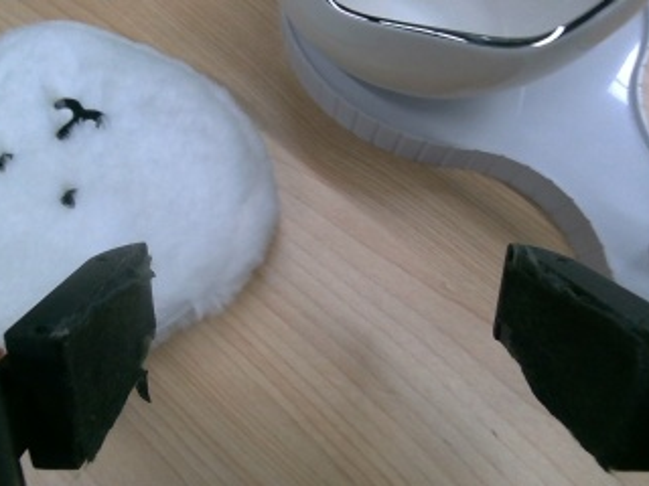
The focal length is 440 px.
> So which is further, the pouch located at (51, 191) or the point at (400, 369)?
point at (400, 369)
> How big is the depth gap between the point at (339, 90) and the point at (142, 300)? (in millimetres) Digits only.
103
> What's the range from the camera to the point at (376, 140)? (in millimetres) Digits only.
191
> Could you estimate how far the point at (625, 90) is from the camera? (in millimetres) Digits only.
197
